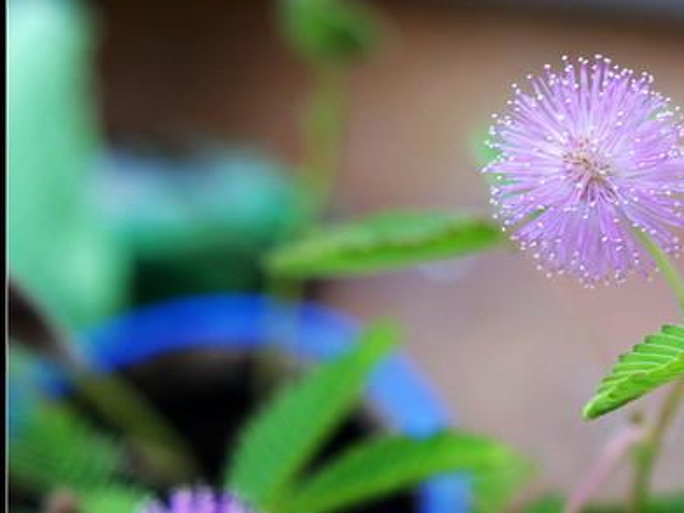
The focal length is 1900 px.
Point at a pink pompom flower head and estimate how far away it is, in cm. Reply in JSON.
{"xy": [592, 170], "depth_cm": 15.5}
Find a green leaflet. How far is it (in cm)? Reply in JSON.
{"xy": [384, 245], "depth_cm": 19.1}
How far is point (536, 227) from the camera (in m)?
0.15
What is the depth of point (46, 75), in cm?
28.3
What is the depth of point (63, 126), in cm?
28.1
